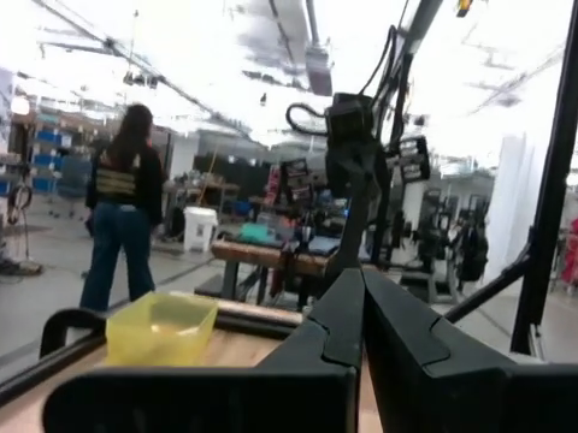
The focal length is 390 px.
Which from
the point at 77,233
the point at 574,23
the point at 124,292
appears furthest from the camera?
the point at 77,233

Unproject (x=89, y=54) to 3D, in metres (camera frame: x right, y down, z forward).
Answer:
(-2.613, -2.139, 5.410)

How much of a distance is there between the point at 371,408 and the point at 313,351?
560 mm

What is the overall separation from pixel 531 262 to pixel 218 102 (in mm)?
5414

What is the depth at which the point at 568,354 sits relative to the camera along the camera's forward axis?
3164 millimetres

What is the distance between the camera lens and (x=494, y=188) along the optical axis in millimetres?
4745

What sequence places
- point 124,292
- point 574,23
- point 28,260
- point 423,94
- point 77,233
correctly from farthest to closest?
point 77,233, point 423,94, point 28,260, point 124,292, point 574,23

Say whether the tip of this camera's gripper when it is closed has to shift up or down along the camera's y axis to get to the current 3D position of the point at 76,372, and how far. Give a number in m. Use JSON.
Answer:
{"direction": "down", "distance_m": 0.193}

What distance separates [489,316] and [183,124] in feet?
15.280

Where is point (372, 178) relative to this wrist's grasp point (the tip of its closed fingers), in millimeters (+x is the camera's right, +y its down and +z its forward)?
(80, -65, 354)

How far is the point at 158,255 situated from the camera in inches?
203.70

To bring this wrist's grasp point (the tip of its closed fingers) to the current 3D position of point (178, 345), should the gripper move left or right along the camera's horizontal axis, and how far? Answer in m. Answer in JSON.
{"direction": "left", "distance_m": 0.176}

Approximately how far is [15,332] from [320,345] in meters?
3.211

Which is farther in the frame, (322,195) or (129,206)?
(129,206)

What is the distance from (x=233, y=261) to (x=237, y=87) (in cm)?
424.3

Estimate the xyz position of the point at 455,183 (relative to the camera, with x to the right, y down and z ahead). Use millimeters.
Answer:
(2195, -436, 4940)

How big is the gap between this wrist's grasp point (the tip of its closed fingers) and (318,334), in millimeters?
44

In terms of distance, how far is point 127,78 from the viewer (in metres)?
5.598

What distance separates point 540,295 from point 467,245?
8.093 feet

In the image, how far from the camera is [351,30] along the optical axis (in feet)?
13.779

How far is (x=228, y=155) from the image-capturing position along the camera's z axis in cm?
565.6

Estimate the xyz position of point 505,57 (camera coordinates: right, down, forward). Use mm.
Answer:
(2357, -1744, 4028)

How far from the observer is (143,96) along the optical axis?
5.670 meters

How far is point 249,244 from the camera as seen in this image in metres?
1.989

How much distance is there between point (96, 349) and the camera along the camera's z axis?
62.9cm

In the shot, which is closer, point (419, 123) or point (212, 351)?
point (212, 351)

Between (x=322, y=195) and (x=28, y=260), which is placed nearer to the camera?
(x=322, y=195)
